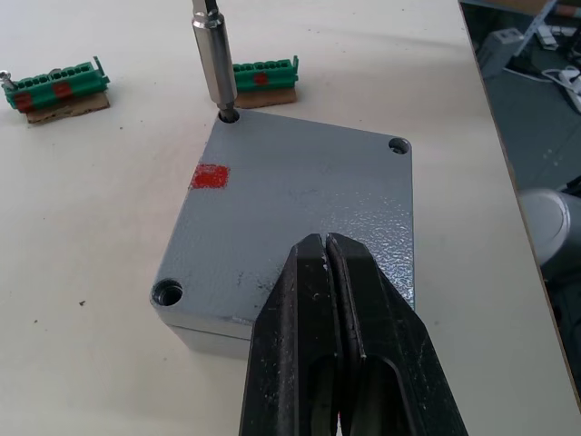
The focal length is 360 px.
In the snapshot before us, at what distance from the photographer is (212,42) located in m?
0.104

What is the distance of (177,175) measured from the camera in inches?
7.12

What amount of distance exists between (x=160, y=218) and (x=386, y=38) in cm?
20.7

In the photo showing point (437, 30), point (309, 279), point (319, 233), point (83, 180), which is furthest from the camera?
point (437, 30)

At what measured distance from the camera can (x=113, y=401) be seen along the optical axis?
0.129 m

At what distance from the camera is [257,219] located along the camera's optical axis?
4.27 inches

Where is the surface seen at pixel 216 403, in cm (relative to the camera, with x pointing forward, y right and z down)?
(13.2, -2.8, 6.9)

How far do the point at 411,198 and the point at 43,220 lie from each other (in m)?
0.161

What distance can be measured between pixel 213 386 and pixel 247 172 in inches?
3.21

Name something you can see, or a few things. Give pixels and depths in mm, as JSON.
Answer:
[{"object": "lid", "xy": [300, 199], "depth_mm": 115}]

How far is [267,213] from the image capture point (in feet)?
0.361

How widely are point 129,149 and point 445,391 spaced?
18.2 centimetres

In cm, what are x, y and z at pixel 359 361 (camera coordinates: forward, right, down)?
(5.9, 1.1, 2.4)

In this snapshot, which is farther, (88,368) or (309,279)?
(88,368)

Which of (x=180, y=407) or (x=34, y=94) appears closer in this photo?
(x=180, y=407)

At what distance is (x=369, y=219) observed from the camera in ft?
0.360

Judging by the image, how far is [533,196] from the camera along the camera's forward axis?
0.328 m

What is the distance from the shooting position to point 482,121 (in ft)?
0.740
